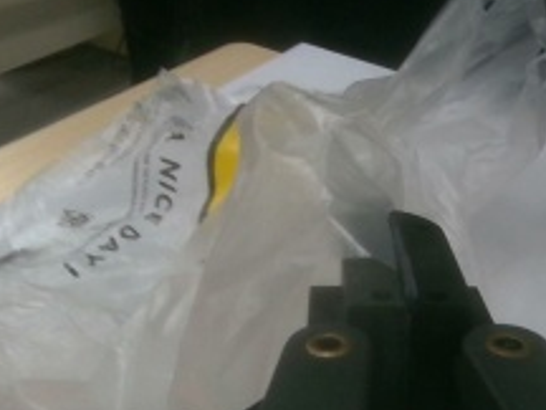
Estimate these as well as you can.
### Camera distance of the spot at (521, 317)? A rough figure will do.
The camera is 32 cm from the spot at (521, 317).

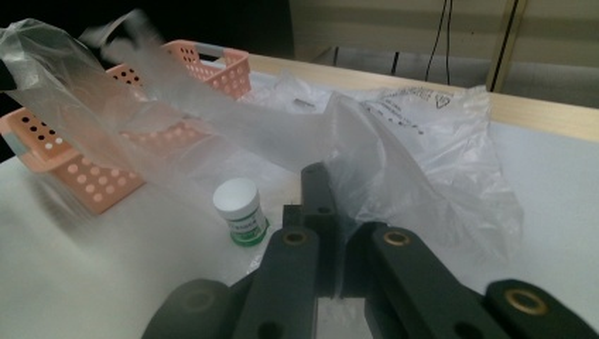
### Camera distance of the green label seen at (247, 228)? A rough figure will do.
The camera is 27 cm from the green label seen at (247, 228).

